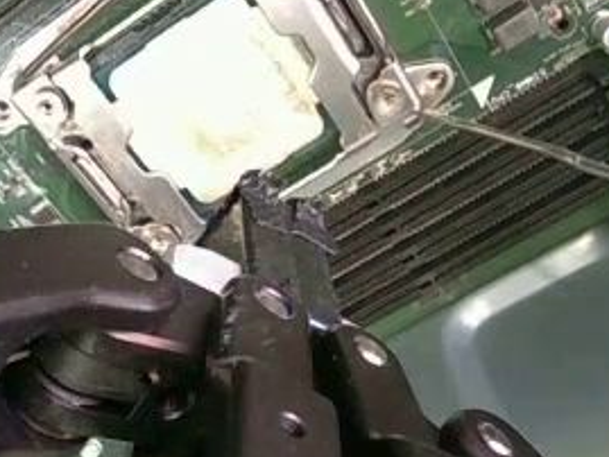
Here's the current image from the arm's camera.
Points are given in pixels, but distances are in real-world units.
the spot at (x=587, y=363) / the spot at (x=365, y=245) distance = 64 mm
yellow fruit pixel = not in view
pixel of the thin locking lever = (x=564, y=157)
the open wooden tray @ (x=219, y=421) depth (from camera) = not in the image
